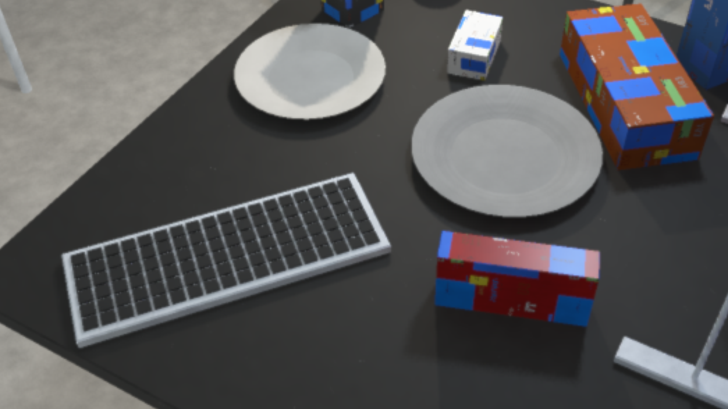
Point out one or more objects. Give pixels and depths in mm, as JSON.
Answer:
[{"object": "box", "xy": [634, 86], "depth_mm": 1102}]

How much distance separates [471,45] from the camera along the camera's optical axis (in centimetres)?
122.3

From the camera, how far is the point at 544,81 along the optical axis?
123.3cm

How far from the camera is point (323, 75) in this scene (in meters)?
1.249

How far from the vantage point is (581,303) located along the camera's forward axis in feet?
3.025

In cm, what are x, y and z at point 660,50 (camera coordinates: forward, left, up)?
(115.1, -39.7, 20.6)

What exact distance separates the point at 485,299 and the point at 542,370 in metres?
0.097

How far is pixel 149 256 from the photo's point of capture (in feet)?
3.335

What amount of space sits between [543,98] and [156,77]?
1.568 meters

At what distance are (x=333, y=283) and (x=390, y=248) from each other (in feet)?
0.259

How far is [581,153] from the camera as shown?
1114mm

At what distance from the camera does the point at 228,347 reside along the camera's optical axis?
0.948 m

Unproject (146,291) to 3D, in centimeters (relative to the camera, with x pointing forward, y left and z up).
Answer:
(98.2, 24.0, -9.6)

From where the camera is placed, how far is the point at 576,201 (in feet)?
3.528
